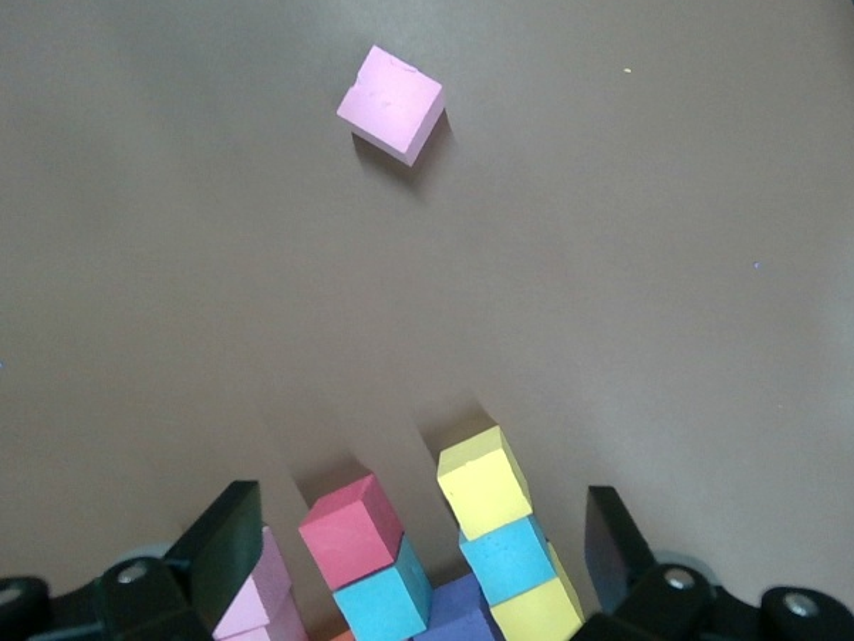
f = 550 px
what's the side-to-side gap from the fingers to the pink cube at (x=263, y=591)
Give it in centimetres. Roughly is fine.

Left by 16 centimeters.

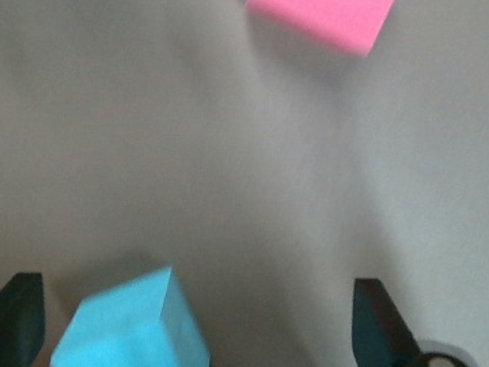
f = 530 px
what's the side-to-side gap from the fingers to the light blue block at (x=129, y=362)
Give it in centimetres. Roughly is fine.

Left by 4 centimeters.

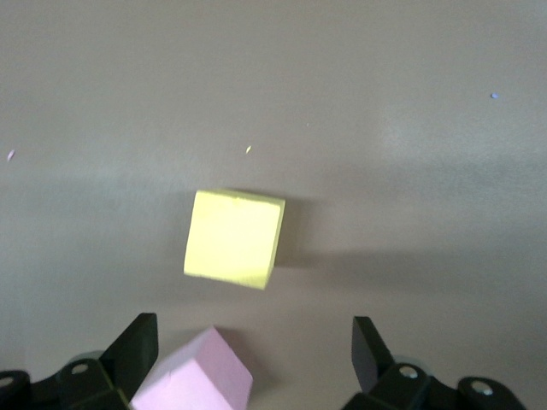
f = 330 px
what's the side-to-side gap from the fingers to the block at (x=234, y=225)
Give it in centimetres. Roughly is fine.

Left by 2 centimeters.

